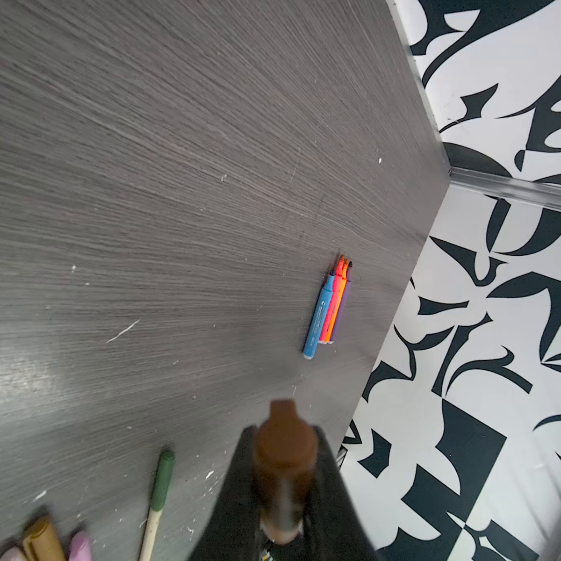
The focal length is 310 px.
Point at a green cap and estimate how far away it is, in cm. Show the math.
Position in the image: (167, 458)
Edge pixels: (156, 511), (168, 450)
Size in pixels = √((168 − 156)² + (511 − 450)²) = 62 px
Real size ≈ 6.0 cm
Distance from the camera = focal length × real size / size in pixels = 310 × 6.0 / 62 = 30.0 cm
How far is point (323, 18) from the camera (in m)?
0.26
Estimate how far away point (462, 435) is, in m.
0.71
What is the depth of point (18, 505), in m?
0.20
